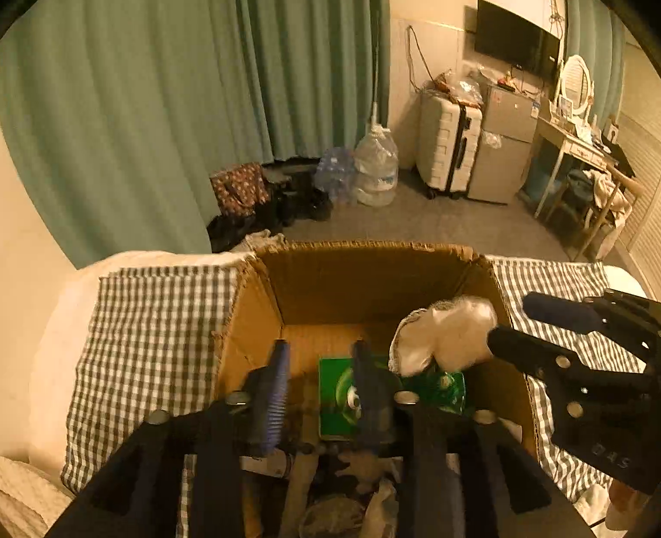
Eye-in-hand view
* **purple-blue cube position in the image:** Purple-blue cube not visible
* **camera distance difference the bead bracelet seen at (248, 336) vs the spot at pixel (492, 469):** No bead bracelet in view
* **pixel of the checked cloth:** (156, 330)
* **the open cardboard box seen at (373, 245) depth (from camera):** 0.225 m
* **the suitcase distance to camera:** 1.265 m
